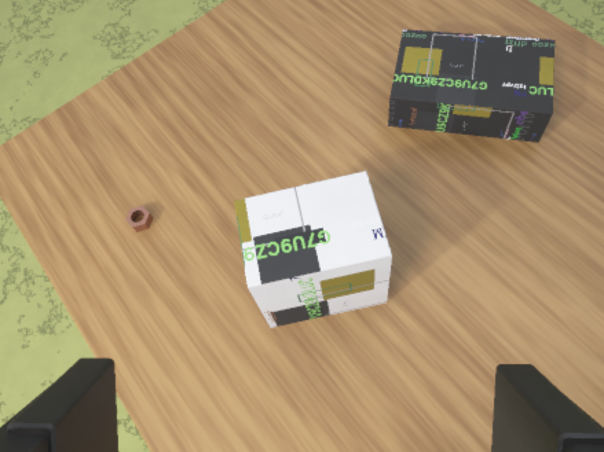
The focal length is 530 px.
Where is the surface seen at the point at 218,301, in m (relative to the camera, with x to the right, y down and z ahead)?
(-0.068, 0.061, 0.431)

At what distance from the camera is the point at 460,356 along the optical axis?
0.39 m

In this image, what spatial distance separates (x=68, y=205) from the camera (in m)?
0.49

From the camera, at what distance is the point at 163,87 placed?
541mm

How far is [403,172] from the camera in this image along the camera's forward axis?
467 mm

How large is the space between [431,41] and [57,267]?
0.39m

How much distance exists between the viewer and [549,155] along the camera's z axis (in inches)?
18.07

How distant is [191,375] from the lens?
406mm

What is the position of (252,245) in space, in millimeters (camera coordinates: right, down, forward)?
(-32, 13, 345)

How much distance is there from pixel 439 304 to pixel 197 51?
14.07 inches

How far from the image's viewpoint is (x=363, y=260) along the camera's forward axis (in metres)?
0.33

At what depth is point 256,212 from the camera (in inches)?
14.01
